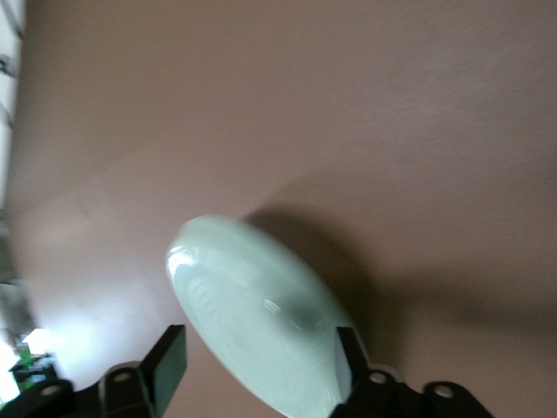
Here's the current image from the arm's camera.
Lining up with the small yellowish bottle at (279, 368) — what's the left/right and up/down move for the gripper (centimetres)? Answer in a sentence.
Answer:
I don't see a small yellowish bottle.
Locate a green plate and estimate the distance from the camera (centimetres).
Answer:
(253, 305), 21.0 centimeters
